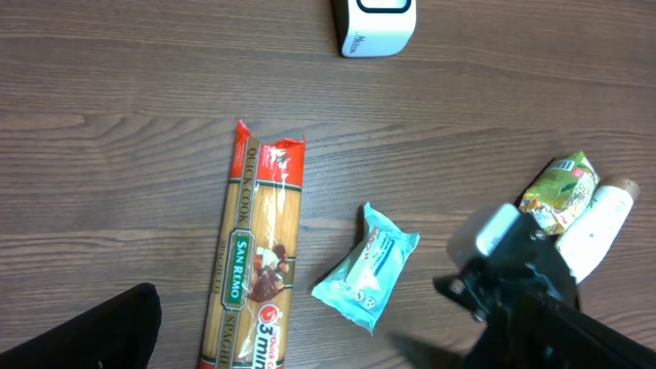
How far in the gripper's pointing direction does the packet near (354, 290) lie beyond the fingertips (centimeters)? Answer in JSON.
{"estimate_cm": 21}
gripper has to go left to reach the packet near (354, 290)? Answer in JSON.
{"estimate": false}
